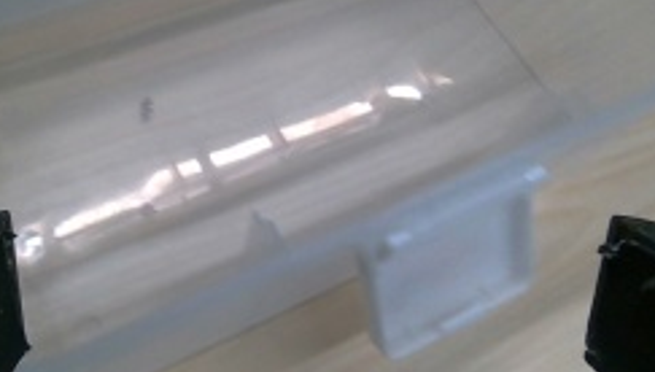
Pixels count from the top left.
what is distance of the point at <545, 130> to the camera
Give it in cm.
I'd estimate 34.4 cm.
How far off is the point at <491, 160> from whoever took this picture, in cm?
Roughly 32.6 cm.
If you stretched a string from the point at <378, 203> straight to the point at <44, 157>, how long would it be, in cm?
Around 16.6 cm.
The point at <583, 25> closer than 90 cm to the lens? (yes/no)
yes
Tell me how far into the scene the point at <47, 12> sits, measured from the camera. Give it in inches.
Looks like 12.0 in.
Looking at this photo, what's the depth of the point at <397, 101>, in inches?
Looks like 13.0 in.
